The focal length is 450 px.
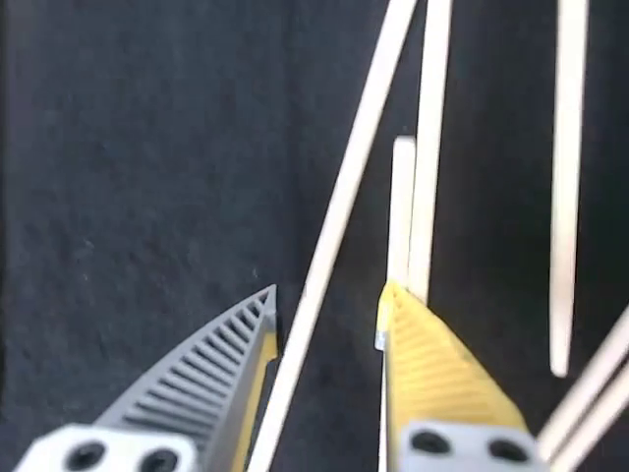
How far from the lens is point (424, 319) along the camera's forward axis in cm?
11.2

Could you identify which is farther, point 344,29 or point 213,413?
point 344,29

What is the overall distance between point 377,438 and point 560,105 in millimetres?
110

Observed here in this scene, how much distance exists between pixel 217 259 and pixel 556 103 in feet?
0.329

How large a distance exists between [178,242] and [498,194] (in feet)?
0.299

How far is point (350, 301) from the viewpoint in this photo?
0.431ft

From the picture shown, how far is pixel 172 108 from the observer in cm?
12.1

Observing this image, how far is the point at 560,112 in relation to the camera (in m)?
0.114

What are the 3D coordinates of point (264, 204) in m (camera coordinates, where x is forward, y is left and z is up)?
(0.126, 0.011, 0.008)

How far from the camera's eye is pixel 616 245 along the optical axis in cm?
12.0

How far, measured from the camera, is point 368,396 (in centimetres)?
13.9

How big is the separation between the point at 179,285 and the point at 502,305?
3.73 inches

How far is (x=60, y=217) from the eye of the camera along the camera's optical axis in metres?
0.132

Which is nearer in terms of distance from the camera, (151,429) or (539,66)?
(151,429)

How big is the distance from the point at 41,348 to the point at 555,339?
15.8cm

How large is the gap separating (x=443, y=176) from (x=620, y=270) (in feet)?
0.181

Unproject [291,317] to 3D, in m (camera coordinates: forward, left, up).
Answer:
(0.134, 0.004, -0.026)

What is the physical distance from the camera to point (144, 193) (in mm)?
128

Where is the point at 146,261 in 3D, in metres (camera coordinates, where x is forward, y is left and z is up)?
(0.134, 0.047, -0.009)

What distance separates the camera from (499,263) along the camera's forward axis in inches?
4.92
